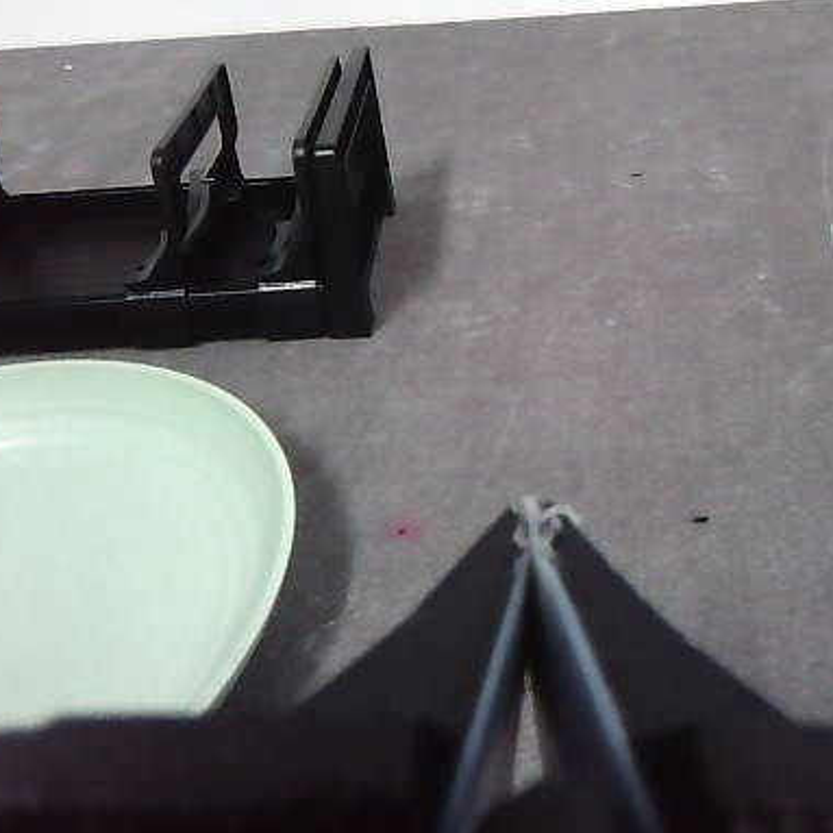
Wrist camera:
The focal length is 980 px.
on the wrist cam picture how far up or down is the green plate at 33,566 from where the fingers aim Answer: Down by 3.7 in.
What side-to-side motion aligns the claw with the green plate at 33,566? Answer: Left by 5.9 in.
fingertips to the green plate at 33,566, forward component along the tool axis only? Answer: 5.2 in.
